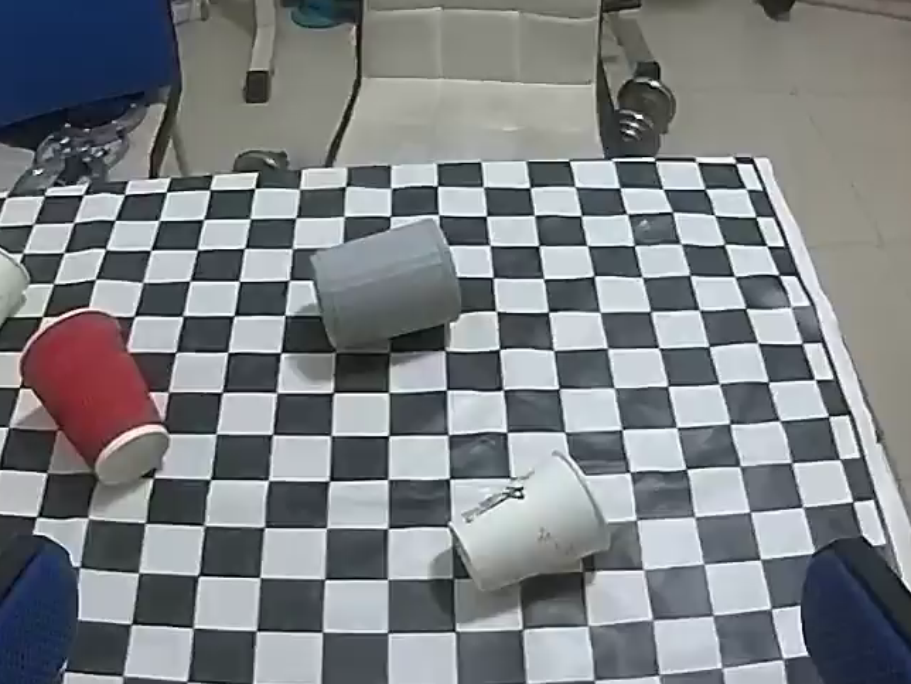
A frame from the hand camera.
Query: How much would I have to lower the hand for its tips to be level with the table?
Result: 44.0 cm
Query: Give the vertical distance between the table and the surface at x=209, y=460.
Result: 0.0 cm
